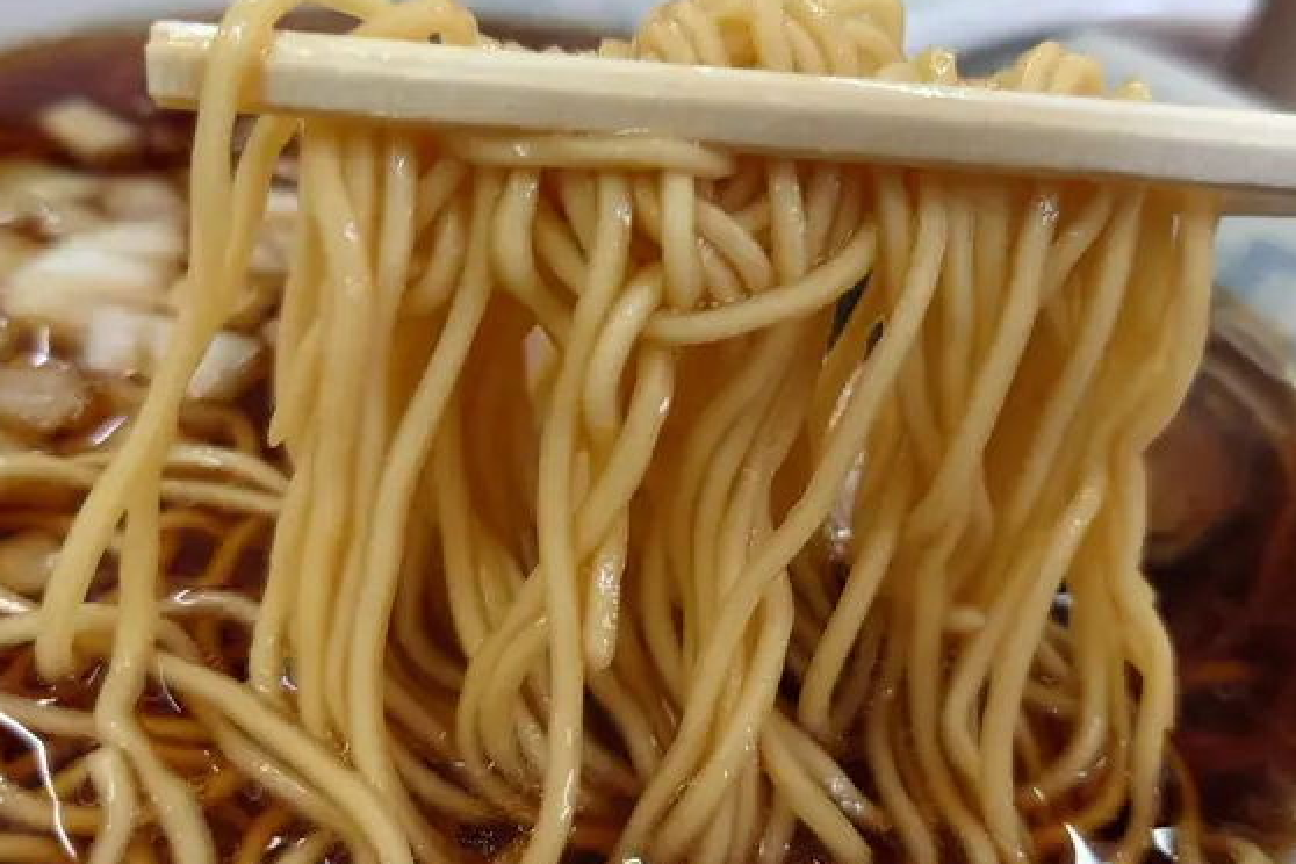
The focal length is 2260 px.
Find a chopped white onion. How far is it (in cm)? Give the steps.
Location: (96, 272)
Edge pixels: (3, 303), (182, 247)
Apparent span = √((182 - 3)² + (303 - 247)²) = 188 px
Physical span ≈ 2.2 cm
Depth = focal length × physical span / apparent span = 2260 × 2.2 / 188 = 26.4 cm
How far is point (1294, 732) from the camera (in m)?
0.235
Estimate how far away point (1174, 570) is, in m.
0.256
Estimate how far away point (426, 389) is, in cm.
20.9
